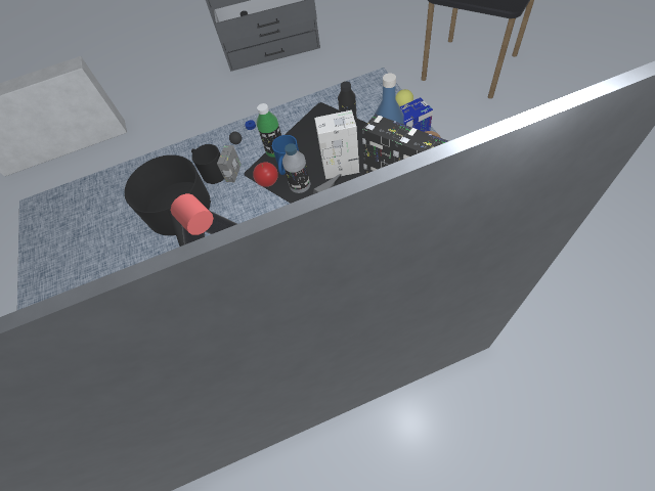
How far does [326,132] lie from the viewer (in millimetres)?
1038

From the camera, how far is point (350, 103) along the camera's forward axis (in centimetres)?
121.0

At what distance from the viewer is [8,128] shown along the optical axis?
2.099 meters

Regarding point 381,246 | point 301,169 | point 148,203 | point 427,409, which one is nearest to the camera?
point 381,246

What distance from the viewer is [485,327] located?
4.075 feet

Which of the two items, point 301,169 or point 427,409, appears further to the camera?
point 427,409

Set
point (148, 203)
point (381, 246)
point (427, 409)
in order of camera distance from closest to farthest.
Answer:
1. point (381, 246)
2. point (148, 203)
3. point (427, 409)

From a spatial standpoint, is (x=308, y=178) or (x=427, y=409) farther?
(x=427, y=409)

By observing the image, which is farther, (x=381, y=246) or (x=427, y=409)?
(x=427, y=409)

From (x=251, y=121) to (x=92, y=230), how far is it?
0.584m

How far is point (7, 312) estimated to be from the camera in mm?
1833

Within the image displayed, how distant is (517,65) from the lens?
2298mm

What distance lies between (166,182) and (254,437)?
808 millimetres

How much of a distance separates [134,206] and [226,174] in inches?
10.48

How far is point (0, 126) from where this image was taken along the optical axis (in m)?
2.076

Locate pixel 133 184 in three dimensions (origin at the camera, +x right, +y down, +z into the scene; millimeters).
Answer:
(-540, -170, 1137)

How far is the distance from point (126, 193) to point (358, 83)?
2.690ft

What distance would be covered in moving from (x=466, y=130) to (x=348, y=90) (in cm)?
112.3

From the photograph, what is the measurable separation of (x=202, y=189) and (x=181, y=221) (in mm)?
436

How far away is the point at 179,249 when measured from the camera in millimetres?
446

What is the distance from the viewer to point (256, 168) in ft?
3.804

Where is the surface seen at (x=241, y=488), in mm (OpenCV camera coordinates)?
(-290, 815, 1376)

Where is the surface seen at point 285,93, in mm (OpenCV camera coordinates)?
(-248, -889, 2398)
